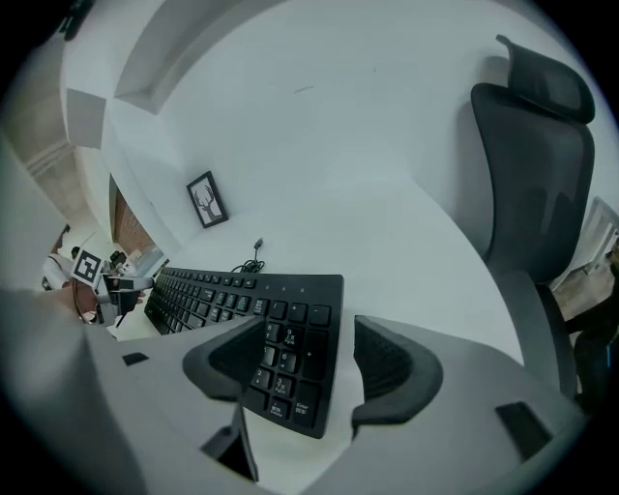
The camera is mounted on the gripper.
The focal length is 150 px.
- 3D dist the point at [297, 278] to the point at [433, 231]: 7.7 inches
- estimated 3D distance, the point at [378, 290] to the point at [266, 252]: 7.5 inches
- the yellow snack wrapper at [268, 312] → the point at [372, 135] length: yellow snack wrapper not visible
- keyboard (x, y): [242, 296]
